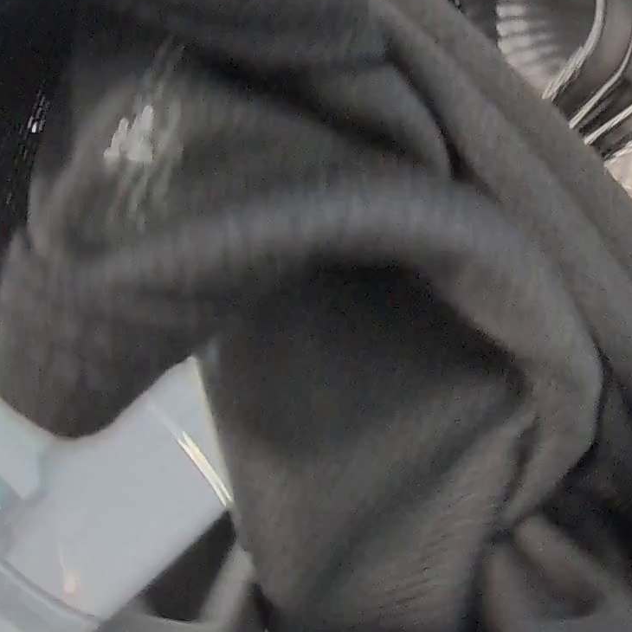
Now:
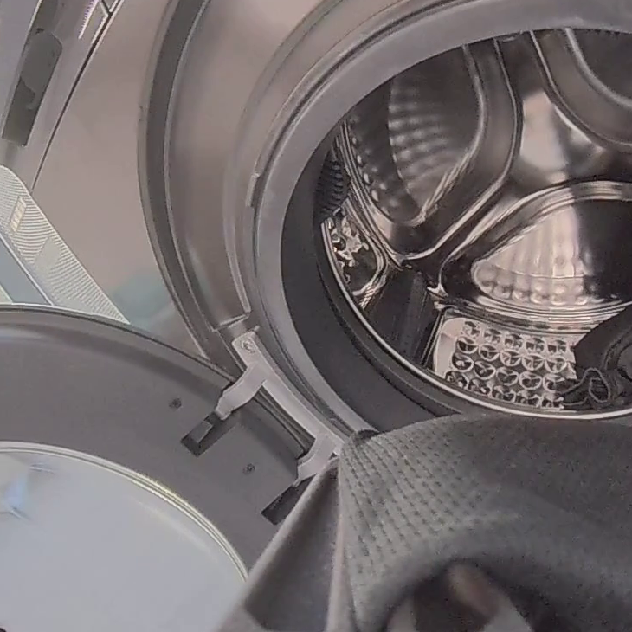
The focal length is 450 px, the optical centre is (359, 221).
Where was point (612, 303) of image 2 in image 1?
out of view
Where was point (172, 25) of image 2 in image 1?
out of view
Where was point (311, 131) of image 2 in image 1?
out of view
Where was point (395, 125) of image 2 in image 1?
[505, 20]
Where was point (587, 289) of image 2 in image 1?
out of view
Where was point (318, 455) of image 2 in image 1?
hidden
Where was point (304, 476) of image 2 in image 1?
hidden
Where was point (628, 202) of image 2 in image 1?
out of view
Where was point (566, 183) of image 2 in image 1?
out of view
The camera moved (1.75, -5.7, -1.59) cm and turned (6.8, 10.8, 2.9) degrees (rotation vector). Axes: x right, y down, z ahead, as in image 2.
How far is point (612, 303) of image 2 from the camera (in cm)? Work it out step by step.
In image 1: out of view, so can't triangulate
Depth by eye ≈ 48.8 cm
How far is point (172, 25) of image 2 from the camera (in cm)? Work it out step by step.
In image 1: out of view, so can't triangulate
Depth by eye ≈ 18.9 cm
